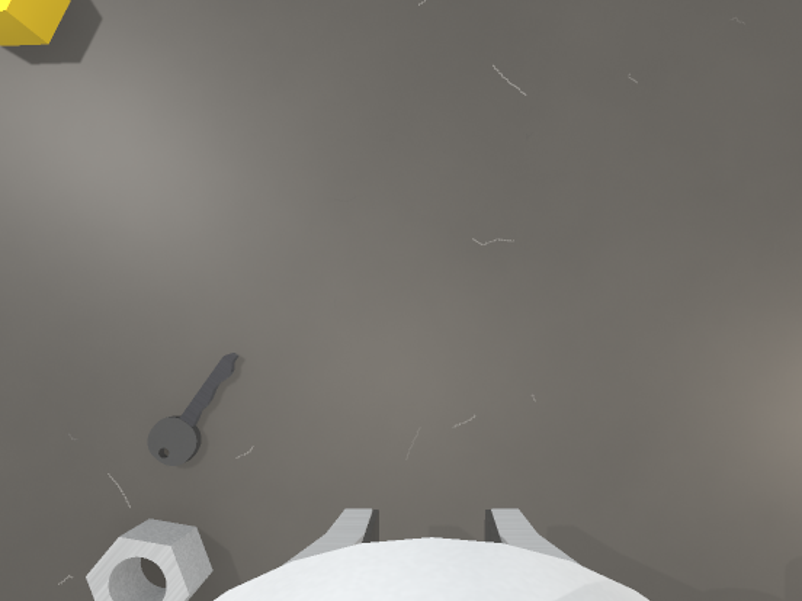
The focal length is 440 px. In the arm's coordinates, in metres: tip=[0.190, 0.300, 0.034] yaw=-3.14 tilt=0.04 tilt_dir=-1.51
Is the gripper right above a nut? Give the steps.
Nut: at (134, 590)
Going straight down, the gripper lands at: (432, 497)
Gap right in the picture ~ -0.112 m
Gap up in the picture ~ -0.033 m
Picture right, in the arm's axes = (cos(yaw), sin(yaw)) = (cos(-3.14), sin(-3.14)) = (-1.000, -0.002)
Picture up, in the arm's axes = (-sin(yaw), cos(yaw)) = (0.002, -1.000)
Move = gap right * picture right + gap up * picture up = -0.112 * (-1.000, -0.002) + (-0.033) * (0.002, -1.000) = (0.112, 0.033) m
New position = tip + move = (0.190, 0.300) + (0.112, 0.033) = (0.302, 0.333) m
Length of the move = sqrt(0.112**2 + 0.033**2) = 0.117 m
Lined up (within 0.02 m)? 0.117 >= 0.02, so no
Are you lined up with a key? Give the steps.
Key: at (185, 427)
Going straight down, the gripper lands at: (432, 497)
Gap right in the picture ~ -0.094 m
Gap up in the picture ~ 0.028 m
Picture right, in the arm's axes = (cos(yaw), sin(yaw)) = (cos(-3.14), sin(-3.14)) = (-1.000, -0.002)
Picture up, in the arm's axes = (-sin(yaw), cos(yaw)) = (0.002, -1.000)
Move = gap right * picture right + gap up * picture up = -0.094 * (-1.000, -0.002) + 0.028 * (0.002, -1.000) = (0.094, -0.028) m
New position = tip + move = (0.190, 0.300) + (0.094, -0.028) = (0.284, 0.272) m
Length of the move = sqrt(0.094**2 + (-0.028)**2) = 0.098 m
Lined up (within 0.02 m)? 0.098 >= 0.02, so no
